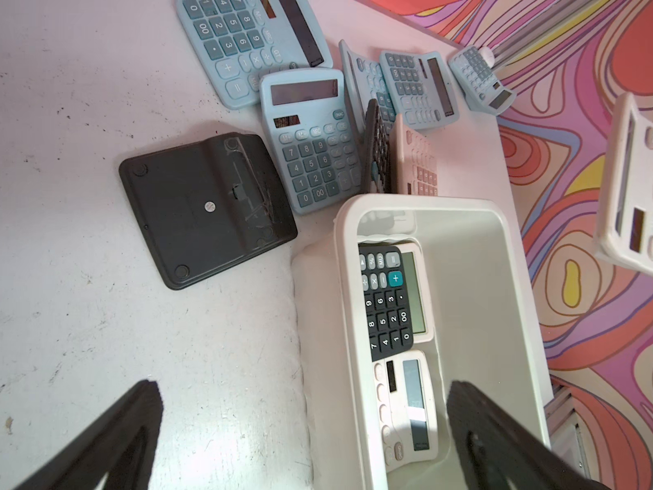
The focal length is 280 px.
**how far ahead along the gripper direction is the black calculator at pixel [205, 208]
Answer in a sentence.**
Measured along the approach axis, the fingertips are short of the black calculator at pixel [205, 208] by 7.2 inches.

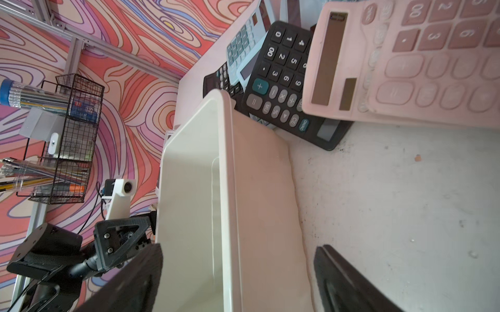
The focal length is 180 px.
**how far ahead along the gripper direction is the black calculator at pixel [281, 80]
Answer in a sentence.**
Measured along the approach axis, the fingertips are short of the black calculator at pixel [281, 80] by 7.8 inches.

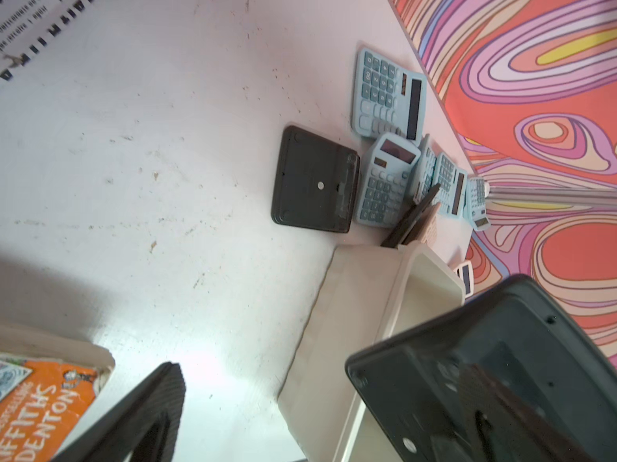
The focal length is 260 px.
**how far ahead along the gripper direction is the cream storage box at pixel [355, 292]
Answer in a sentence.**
Measured along the approach axis, the fingertips are short of the cream storage box at pixel [355, 292] by 8.4 inches.

